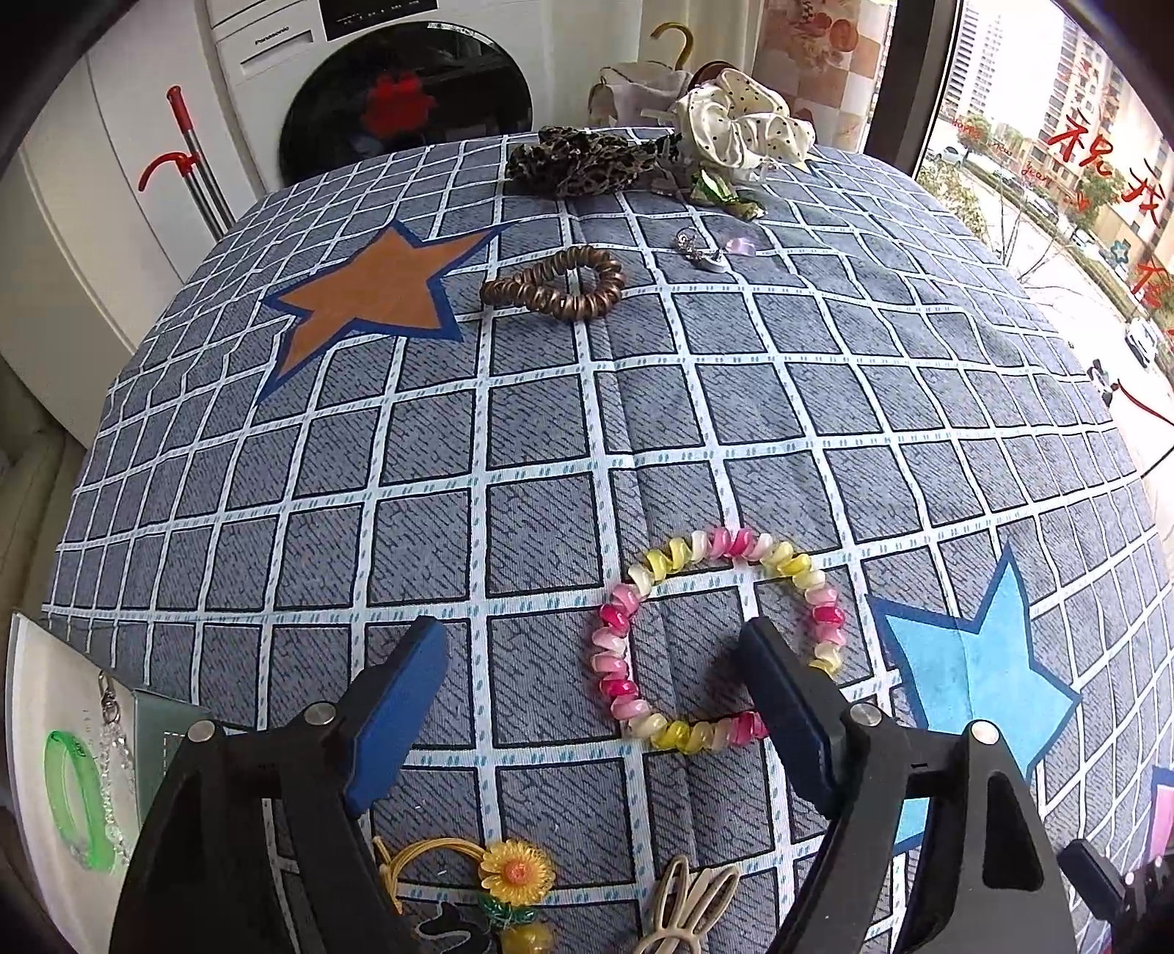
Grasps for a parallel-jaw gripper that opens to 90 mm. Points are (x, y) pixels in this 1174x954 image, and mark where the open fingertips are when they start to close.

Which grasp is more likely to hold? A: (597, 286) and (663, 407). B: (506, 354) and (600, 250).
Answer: B

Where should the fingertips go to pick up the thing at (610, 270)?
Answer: [[553, 355], [555, 250]]

